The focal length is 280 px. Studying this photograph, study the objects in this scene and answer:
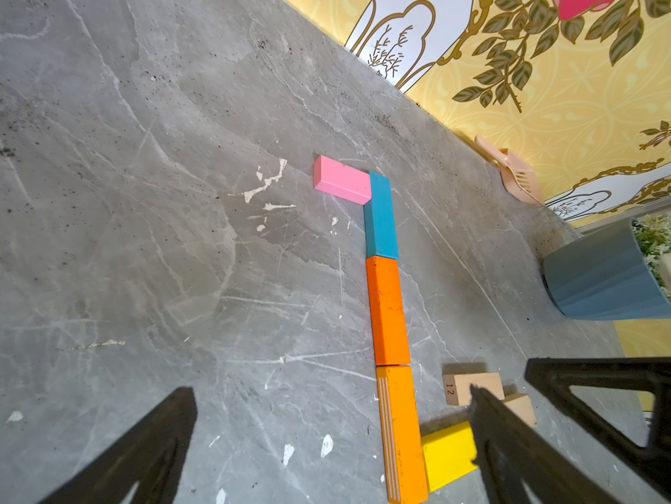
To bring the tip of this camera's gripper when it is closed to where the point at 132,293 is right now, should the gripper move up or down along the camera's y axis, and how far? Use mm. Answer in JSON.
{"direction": "up", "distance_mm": 25}

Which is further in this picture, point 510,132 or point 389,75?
point 510,132

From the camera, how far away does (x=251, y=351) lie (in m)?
0.19

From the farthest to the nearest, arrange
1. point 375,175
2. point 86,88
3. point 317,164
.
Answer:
point 375,175 → point 317,164 → point 86,88

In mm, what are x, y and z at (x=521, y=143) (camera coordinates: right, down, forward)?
(344, -188, 529)

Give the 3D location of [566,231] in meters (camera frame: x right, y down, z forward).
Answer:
(0.502, -0.042, 0.629)

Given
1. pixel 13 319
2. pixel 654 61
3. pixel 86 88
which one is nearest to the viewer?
pixel 13 319

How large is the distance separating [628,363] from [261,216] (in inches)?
10.44

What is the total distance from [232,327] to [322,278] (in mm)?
82

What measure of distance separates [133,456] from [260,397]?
0.12 m

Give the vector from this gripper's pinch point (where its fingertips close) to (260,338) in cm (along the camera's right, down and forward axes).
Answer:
(-5.0, 0.8, 10.1)

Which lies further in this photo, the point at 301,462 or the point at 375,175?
the point at 375,175

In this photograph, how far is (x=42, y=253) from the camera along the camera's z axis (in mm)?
147

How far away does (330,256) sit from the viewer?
0.831 ft

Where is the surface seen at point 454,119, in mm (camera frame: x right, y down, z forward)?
(208, -218, 495)

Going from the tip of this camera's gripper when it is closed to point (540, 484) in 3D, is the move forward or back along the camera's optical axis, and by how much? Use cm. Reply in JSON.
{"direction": "back", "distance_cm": 3.0}

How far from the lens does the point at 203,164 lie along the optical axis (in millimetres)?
213

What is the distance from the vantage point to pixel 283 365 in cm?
20.0

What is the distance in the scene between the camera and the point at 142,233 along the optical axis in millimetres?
176

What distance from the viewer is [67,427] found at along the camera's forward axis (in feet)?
0.44

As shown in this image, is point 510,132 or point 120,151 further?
point 510,132

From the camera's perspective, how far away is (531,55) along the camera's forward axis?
0.40 meters

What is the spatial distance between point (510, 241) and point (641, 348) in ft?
1.27

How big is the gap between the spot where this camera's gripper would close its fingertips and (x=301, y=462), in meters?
0.12

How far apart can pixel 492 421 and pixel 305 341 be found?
0.15 m

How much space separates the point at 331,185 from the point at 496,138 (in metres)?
0.42

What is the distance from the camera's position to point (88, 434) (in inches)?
5.40
